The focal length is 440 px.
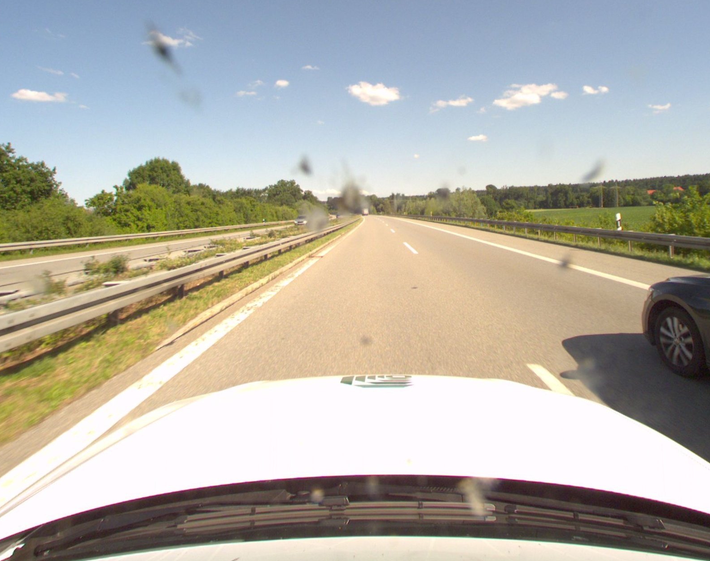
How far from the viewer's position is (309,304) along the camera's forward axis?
24.9 feet

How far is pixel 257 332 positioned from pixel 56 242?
2188 cm

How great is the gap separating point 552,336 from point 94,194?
40.6 meters

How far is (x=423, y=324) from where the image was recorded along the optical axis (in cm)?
607

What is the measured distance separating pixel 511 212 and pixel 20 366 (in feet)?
126

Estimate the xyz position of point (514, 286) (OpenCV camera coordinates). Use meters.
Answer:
(3.21, 0.09, 8.72)

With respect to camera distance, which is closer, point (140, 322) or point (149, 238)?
point (140, 322)

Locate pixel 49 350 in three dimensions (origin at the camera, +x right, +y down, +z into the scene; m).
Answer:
(-3.45, 0.75, 5.27)

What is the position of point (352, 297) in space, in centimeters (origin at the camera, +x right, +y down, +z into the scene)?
(-2, 28, 813)

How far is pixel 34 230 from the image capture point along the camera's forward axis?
25102 mm

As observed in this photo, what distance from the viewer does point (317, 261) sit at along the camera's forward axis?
47.5 feet

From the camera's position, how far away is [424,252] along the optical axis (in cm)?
1645

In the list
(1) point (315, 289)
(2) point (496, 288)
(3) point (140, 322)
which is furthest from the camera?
(1) point (315, 289)

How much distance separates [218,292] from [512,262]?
27.1 feet

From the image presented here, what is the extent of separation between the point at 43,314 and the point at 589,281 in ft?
29.9

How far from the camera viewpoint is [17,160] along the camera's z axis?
129ft

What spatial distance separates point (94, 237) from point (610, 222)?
93.3ft

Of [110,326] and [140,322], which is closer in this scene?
[110,326]

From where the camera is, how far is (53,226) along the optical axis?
1015 inches

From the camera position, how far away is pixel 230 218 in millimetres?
56152

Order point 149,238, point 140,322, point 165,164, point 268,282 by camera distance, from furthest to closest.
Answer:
point 165,164, point 149,238, point 268,282, point 140,322

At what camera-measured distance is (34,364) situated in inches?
189
